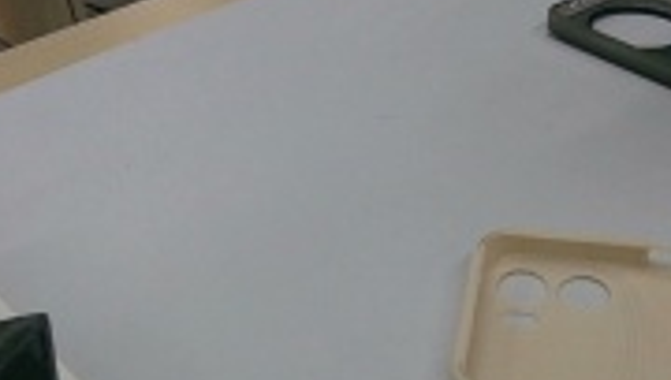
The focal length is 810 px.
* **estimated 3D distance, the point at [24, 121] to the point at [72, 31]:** 157 mm.
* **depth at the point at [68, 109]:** 411 mm.
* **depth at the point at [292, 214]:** 325 mm.
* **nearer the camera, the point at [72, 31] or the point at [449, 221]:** The point at [449, 221].
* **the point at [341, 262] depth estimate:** 298 mm.
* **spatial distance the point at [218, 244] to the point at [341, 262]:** 50 mm.
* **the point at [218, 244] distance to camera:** 313 mm.
